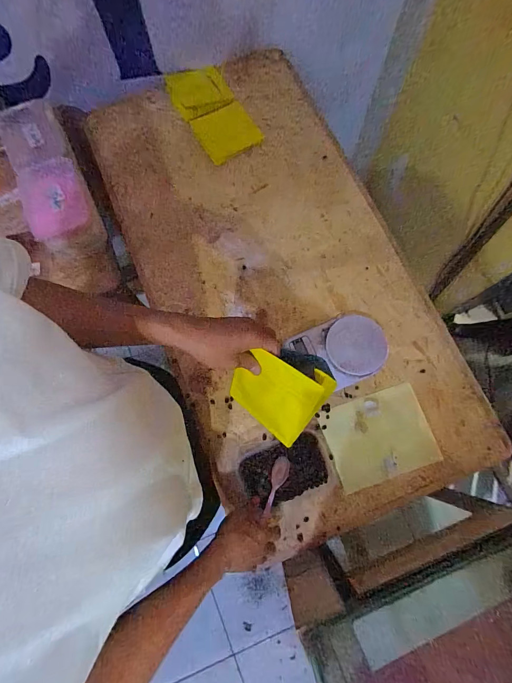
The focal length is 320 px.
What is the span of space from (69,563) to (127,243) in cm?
71.2

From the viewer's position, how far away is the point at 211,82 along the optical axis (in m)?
0.855

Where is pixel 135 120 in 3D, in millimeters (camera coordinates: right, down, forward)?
(-306, -557, 839)

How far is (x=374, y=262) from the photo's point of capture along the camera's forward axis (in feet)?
2.492

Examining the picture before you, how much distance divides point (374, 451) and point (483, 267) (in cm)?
74.0

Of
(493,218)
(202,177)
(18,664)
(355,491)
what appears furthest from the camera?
(493,218)

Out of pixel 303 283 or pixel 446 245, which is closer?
pixel 303 283

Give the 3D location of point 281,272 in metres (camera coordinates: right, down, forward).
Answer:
(0.059, -0.157, 0.748)

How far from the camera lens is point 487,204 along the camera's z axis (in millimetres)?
942

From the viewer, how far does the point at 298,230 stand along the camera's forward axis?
775mm

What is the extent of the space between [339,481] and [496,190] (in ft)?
2.928

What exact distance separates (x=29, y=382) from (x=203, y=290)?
53.7 cm

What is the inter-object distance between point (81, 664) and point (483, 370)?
1.532 meters

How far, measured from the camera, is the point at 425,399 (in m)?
0.673

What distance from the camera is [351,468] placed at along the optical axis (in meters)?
0.635

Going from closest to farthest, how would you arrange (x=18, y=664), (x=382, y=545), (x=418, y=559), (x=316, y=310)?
(x=18, y=664) < (x=418, y=559) < (x=382, y=545) < (x=316, y=310)

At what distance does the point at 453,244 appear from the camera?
1052 millimetres

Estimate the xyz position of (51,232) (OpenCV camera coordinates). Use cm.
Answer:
(-43.6, -23.1, 69.6)

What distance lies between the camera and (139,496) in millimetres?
283

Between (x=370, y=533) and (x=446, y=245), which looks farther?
(x=446, y=245)

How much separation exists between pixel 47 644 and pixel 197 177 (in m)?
0.881

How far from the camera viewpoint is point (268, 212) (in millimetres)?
792

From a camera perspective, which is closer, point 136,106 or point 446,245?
point 136,106
